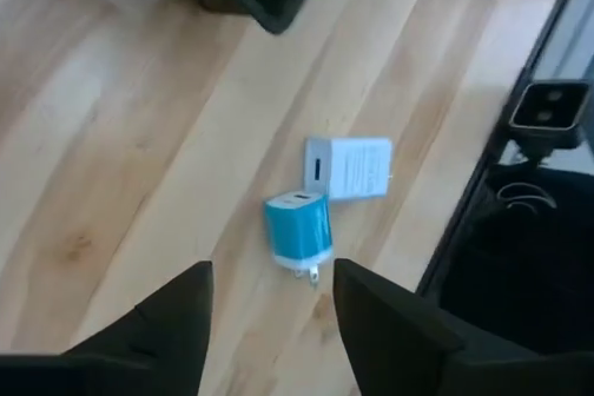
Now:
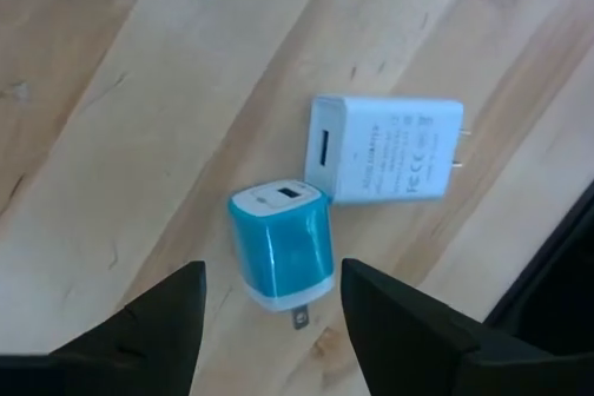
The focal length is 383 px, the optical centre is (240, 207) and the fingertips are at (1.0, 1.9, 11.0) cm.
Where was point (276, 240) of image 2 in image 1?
[301, 222]
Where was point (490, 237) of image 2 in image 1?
[414, 224]
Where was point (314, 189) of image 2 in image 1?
[317, 193]
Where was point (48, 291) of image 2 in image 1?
[156, 273]
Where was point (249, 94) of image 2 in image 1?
[271, 140]
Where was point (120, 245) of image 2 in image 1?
[199, 239]
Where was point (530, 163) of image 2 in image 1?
[430, 175]
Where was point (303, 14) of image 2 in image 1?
[300, 92]
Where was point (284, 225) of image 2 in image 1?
[305, 213]
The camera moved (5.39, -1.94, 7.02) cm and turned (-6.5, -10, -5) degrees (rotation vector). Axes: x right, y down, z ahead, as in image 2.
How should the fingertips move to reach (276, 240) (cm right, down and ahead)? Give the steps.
In image 1: (301, 222)
Lens distortion: small
Corrected for the turn = (301, 222) rotated by (6.5, 10, 5) degrees = (373, 187)
Parallax in x = 373 - 276 = 97 px
Pixels from centre = 373 - 240 = 133 px
Depth = (focal length * move right - pixels from centre * move ahead) / parallax = (383 * 5.39 - 133 * 7.02) / 97 = (2064.37 - 933.66) / 97 = 1130.71 / 97 = 11.7 cm
Right of the camera = (x - centre x) * depth / focal length = (276 - 240) * 11.7 / 383 = 1.1 cm
Down from the camera = (y - centre y) * depth / focal length = (240 - 207) * 11.7 / 383 = 1.0 cm
Offset = (right, down, depth) - fingertips = (1.1, 1.0, 11.7) - (1.0, 1.9, 11.0) = (0.1, -0.9, 0.7) cm
If I closed now, would that point be between the fingertips? maybe
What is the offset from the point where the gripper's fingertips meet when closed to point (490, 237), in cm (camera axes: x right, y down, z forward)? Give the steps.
In image 1: (414, 224)
Lens distortion: small
Corrected for the turn = (414, 224) rotated by (6.5, 10, 5) degrees = (502, 200)
Parallax in y = 200 - 237 = -37 px
Pixels from centre = 200 - 207 = -7 px
Depth = (focal length * move down - pixels from centre * move ahead) / parallax = (383 * (-1.94) - (-7) * 7.02) / (-37) = (-743.02 - (-49.14)) / (-37) = -693.88 / (-37) = 18.8 cm
Right of the camera ~ 12.5 cm
Down from the camera ~ 1.5 cm
Offset = (right, down, depth) - fingertips = (12.5, 1.5, 18.8) - (1.0, 1.9, 11.0) = (11.5, -0.4, 7.8) cm
If I closed now, would that point be between the fingertips? no
